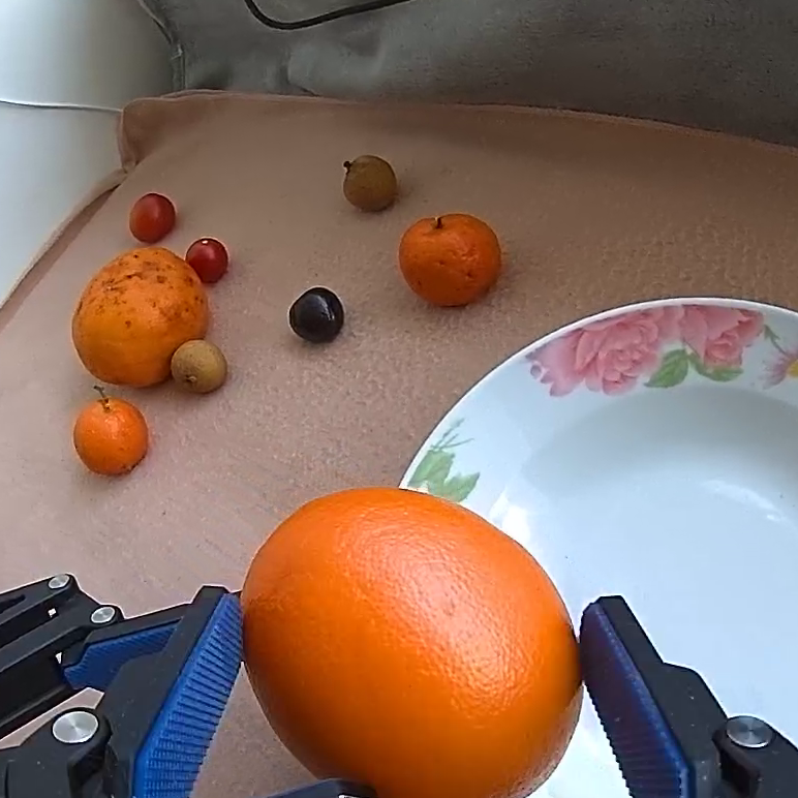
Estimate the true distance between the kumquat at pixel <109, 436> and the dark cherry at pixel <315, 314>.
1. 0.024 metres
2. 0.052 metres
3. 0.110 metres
3.
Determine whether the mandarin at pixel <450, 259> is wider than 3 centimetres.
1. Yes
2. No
1.
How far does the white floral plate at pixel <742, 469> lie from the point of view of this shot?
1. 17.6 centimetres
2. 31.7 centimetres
1.
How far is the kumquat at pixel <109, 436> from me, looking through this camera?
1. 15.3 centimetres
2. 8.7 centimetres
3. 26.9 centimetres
3.
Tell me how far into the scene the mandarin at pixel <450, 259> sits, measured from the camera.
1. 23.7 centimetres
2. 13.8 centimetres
1.
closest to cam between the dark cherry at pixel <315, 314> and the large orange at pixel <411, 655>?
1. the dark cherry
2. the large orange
2.
